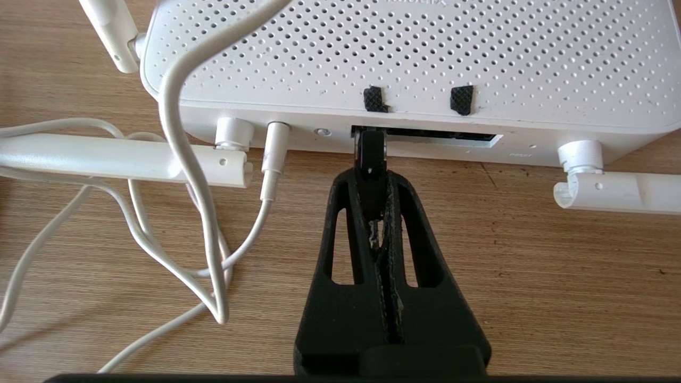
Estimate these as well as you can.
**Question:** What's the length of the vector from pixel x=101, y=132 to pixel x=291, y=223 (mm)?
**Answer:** 104 mm

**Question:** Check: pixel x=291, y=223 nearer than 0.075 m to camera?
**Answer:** nope

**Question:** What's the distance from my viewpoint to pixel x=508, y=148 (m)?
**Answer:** 0.149 m

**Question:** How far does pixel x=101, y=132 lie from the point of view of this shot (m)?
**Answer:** 0.167 m

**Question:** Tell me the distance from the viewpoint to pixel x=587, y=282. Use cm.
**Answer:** 15.0 cm

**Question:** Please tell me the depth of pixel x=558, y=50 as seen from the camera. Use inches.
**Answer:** 5.4 in

